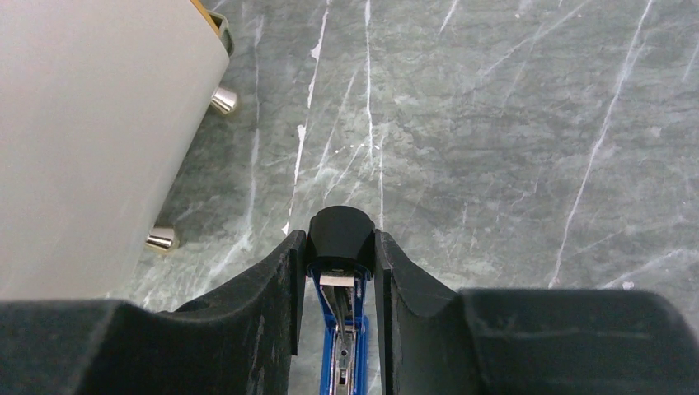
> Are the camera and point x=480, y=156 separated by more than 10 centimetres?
Yes.
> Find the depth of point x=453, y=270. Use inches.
~10.7 inches.
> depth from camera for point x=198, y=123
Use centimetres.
~24.5 centimetres.
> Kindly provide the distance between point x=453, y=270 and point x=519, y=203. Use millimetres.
~73 millimetres.
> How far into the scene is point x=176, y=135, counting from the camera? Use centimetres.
~22.1 centimetres.
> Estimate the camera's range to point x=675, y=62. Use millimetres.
~279 millimetres.
